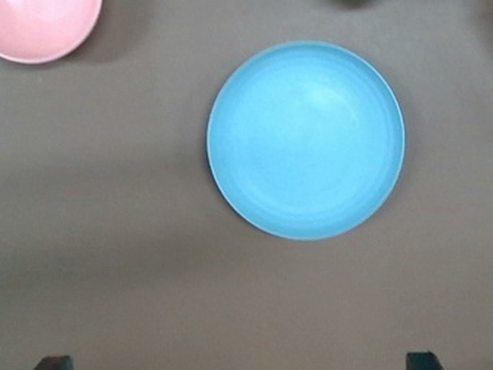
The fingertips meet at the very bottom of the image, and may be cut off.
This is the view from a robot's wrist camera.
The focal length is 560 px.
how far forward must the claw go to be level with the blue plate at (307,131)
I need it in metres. Around 0.430 metres forward.
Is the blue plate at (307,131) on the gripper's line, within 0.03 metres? nope
